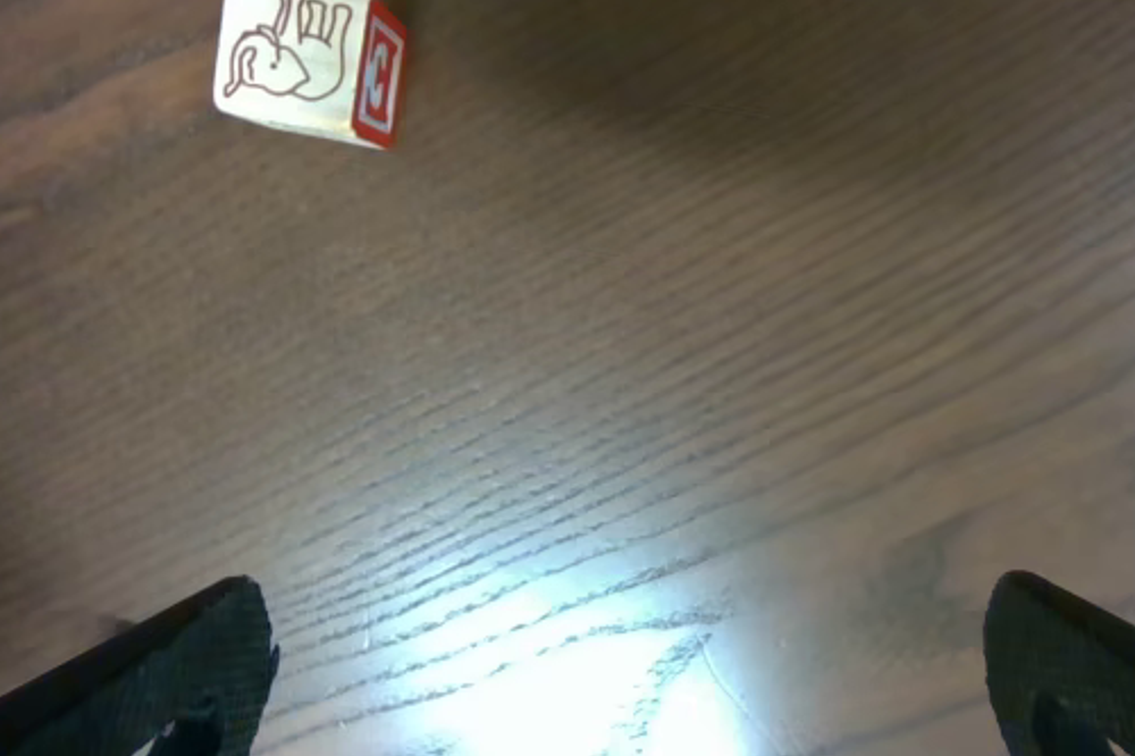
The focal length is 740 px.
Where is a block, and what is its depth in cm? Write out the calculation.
Position in the image: (314, 39)
Opposite edges: (218, 40), (400, 75)
Apparent span = √((400 − 218)² + (75 − 40)²) = 185 px
True span ≈ 3.9 cm
Depth = focal length × true span ÷ apparent span = 740 × 3.9 ÷ 185 = 15.6 cm
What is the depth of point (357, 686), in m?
0.21
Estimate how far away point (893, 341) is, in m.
0.19
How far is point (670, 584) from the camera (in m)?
0.20
